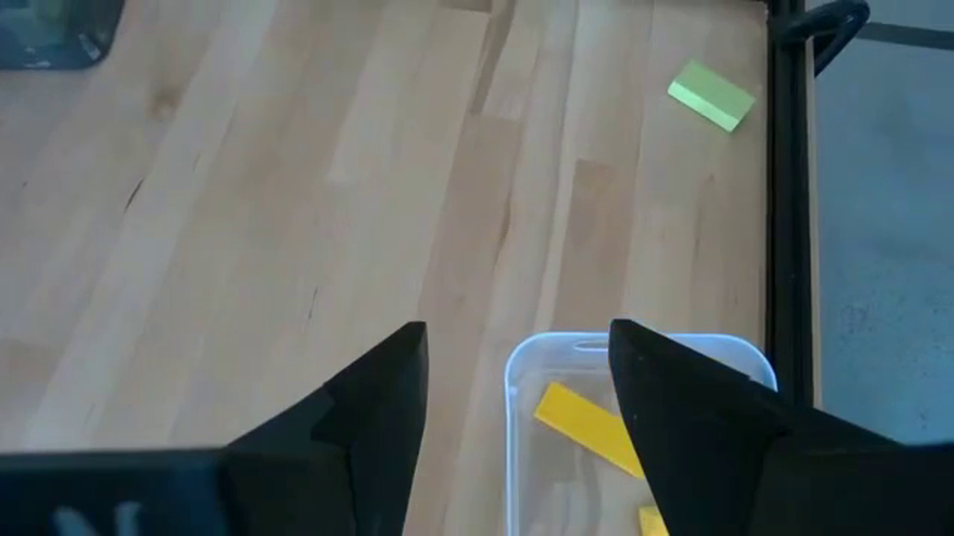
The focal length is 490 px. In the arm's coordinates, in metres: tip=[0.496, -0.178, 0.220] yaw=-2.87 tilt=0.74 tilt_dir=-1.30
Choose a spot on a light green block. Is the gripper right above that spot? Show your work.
Light green block: pixel (701, 88)
Where the gripper would land: (490, 425)
Offset right in the image: about 0.169 m
Offset up in the image: about 0.253 m
Image right, in the arm's axes = (cos(yaw), sin(yaw)) = (cos(-2.87), sin(-2.87)) = (-0.963, -0.268)
Image up, in the arm's axes = (-sin(yaw), cos(yaw)) = (0.268, -0.963)
Move = offset right * image right + offset up * image up = 0.169 * (-0.963, -0.268) + 0.253 * (0.268, -0.963) = (-0.095, -0.289) m
Goal = tip + move = (0.496, -0.178) + (-0.095, -0.289) = (0.401, -0.467) m
Distance to move = sqrt((-0.095)^2 + (-0.289)^2) = 0.304 m
Lined up (within 0.02 m)? 0.304 >= 0.02, so no
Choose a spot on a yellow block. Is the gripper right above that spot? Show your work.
Yellow block: pixel (568, 411)
Where the gripper would land: (490, 425)
Offset right in the image: about 0.049 m
Offset up in the image: about 0.008 m
Image right, in the arm's axes = (cos(yaw), sin(yaw)) = (cos(-2.87), sin(-2.87)) = (-0.963, -0.268)
Image up, in the arm's axes = (-sin(yaw), cos(yaw)) = (0.268, -0.963)
Move = offset right * image right + offset up * image up = 0.049 * (-0.963, -0.268) + 0.008 * (0.268, -0.963) = (-0.045, -0.021) m
Goal = tip + move = (0.496, -0.178) + (-0.045, -0.021) = (0.451, -0.199) m
Distance to move = sqrt((-0.045)^2 + (-0.021)^2) = 0.050 m
Lined up (within 0.02 m)? 0.050 >= 0.02, so no
